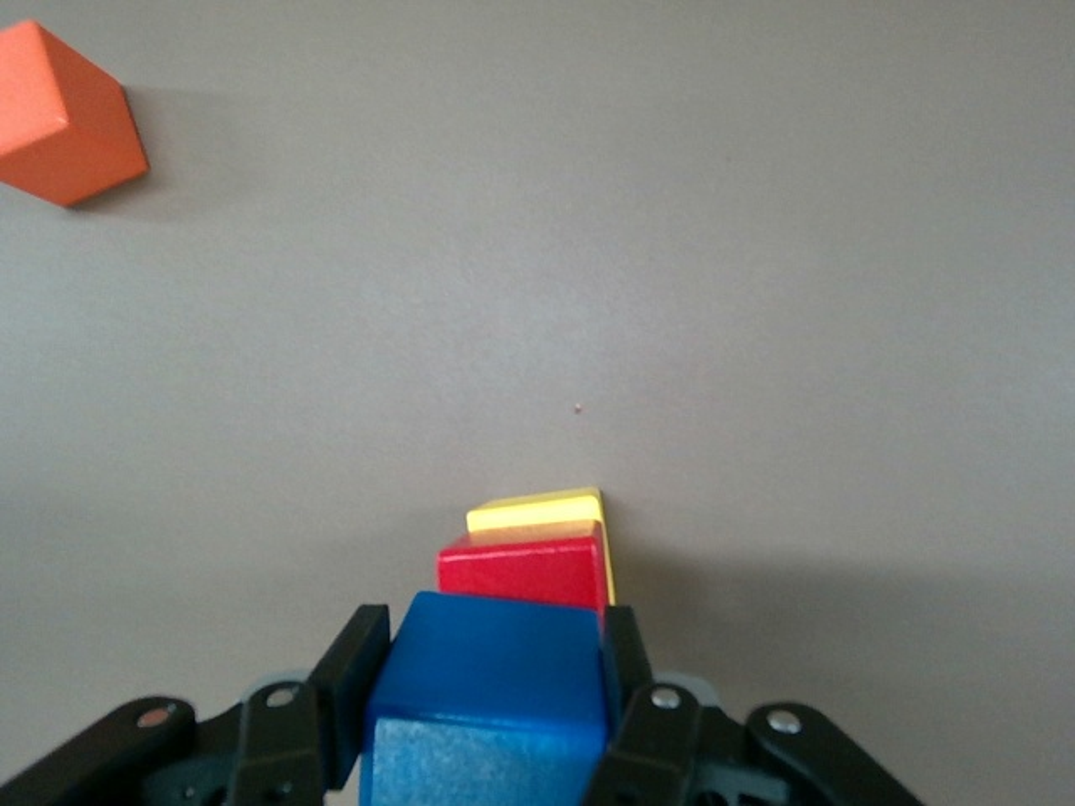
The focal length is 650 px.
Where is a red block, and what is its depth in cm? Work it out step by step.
Pixel: (546, 563)
Opposite edges: (437, 567), (603, 567)
Span in pixels = 603 - 437 = 166 px
Actual span: about 5.0 cm
Depth = focal length * actual span / span in pixels = 650 * 5.0 / 166 = 19.6 cm
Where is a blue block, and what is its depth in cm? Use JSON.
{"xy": [487, 714], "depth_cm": 12.3}
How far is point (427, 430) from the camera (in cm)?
30.2
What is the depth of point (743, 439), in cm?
28.6
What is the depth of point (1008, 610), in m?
0.270
